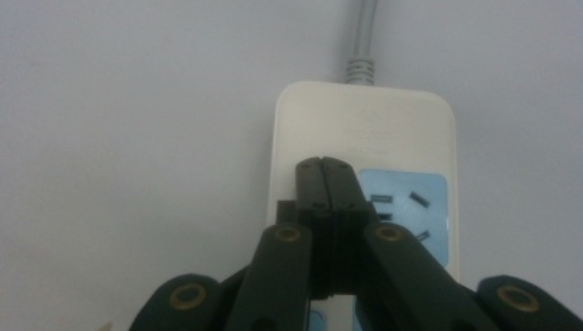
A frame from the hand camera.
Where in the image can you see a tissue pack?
I can't find the tissue pack in this picture.
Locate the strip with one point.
(363,135)
